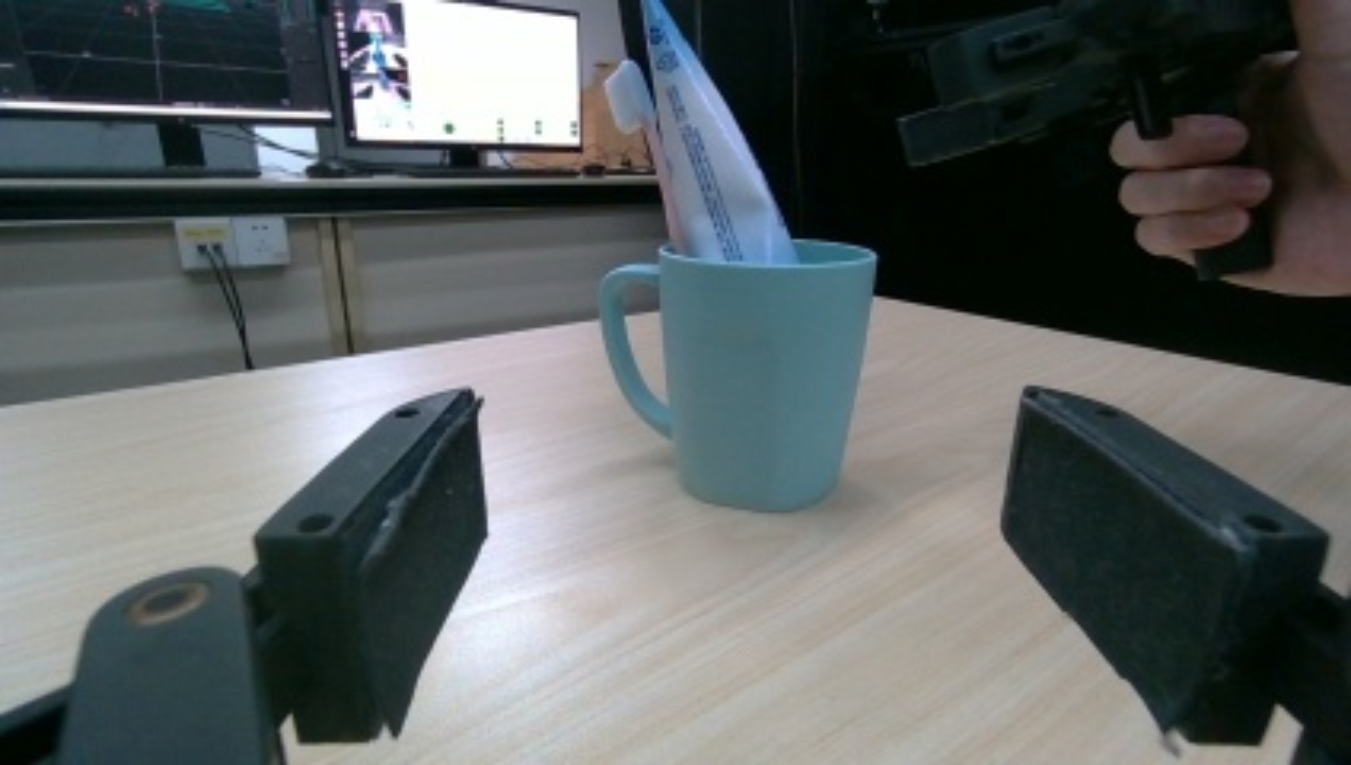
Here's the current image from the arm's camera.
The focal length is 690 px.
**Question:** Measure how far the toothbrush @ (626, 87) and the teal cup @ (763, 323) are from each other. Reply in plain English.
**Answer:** Roughly 11.2 centimetres.

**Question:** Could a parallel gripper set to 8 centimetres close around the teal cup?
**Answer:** Nope.

